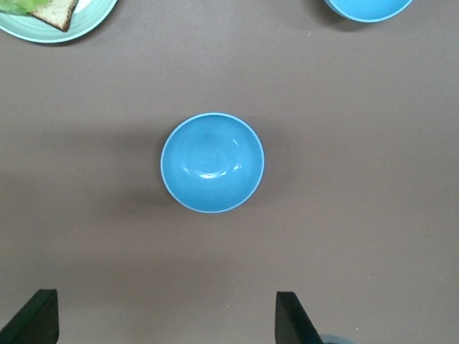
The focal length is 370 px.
(1) With a tolerance of 2.9 cm, is the gripper pointed at the blue bowl at (x=213, y=158)? Yes or no?
Solution: no
(2) Tell me the along-axis distance from the gripper's tips to the blue bowl at (x=213, y=158). A rough figure will do. Reply in plain English.
Solution: Approximately 36 cm.
